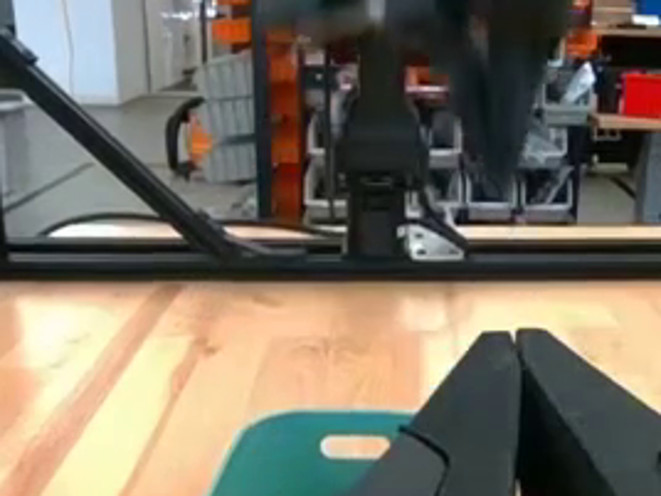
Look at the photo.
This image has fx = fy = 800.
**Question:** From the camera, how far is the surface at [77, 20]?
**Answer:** The depth is 5.130 meters.

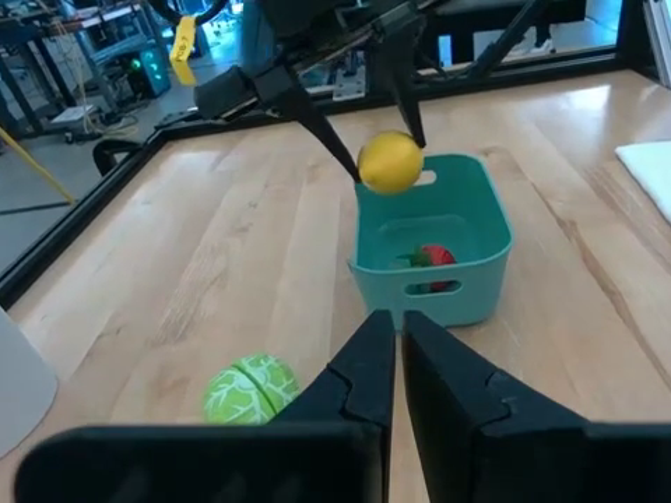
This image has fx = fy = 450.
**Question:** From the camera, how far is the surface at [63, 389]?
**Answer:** The depth is 0.320 meters.

